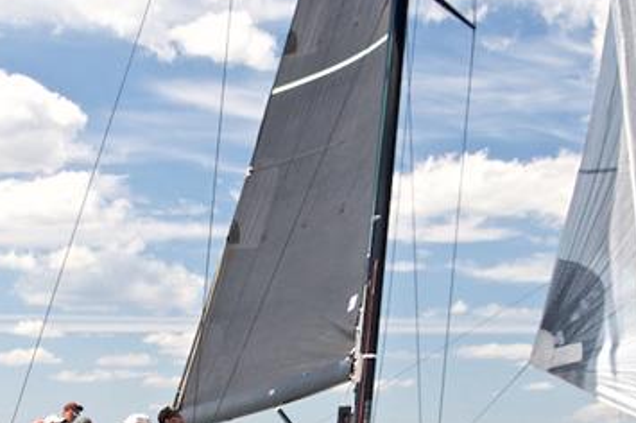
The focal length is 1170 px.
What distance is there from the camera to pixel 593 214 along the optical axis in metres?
9.77

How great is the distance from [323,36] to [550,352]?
482 cm

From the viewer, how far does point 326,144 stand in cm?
1253

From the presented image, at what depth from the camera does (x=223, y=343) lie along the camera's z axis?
1254 centimetres

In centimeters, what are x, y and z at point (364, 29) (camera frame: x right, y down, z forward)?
(51, -193, 1269)

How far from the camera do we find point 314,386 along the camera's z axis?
11.8 m

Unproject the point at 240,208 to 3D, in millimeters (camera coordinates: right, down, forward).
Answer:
(-824, -21, 12998)

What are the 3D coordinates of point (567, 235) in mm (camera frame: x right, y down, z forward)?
(2161, 202, 10013)

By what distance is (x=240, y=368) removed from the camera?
12.3 meters

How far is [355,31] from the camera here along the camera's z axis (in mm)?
12770

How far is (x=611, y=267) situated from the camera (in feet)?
31.1

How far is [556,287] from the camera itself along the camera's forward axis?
32.8 ft

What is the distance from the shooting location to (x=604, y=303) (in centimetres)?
948
